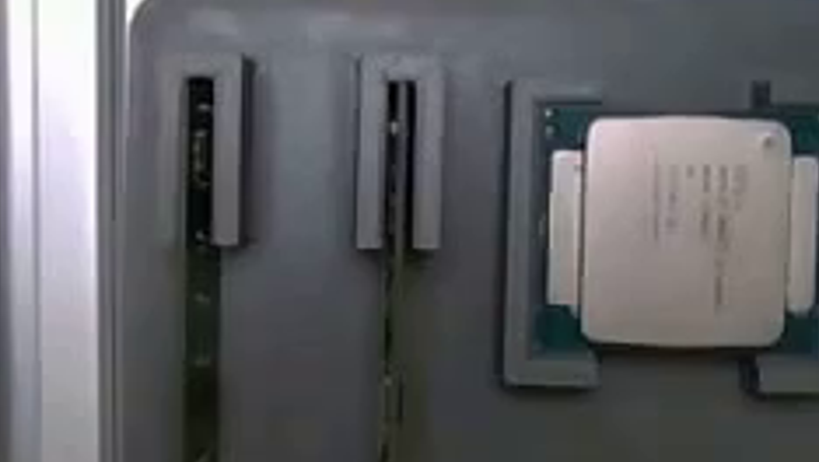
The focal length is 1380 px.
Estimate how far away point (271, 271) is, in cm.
26.5
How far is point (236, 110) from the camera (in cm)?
24.3
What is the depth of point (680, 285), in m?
0.250
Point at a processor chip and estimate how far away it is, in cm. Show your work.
Position in the image: (691, 194)
Edges: (686, 117), (686, 348)
Apparent size = 348 − 117 = 231 px
Actual size ≈ 4.2 cm
Depth = focal length × actual size ÷ apparent size = 1380 × 4.2 ÷ 231 = 25.1 cm
